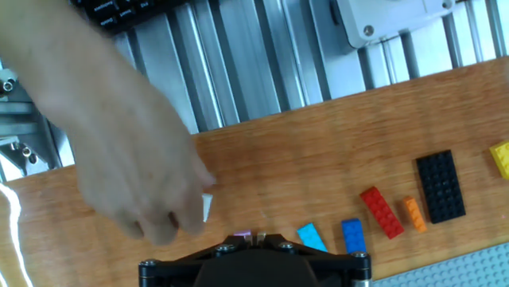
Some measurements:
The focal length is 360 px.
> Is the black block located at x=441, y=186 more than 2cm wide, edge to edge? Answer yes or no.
yes
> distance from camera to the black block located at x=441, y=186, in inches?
The black block located at x=441, y=186 sits 13.1in from the camera.
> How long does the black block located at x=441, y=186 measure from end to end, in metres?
Tip to tip, the black block located at x=441, y=186 measures about 0.063m.
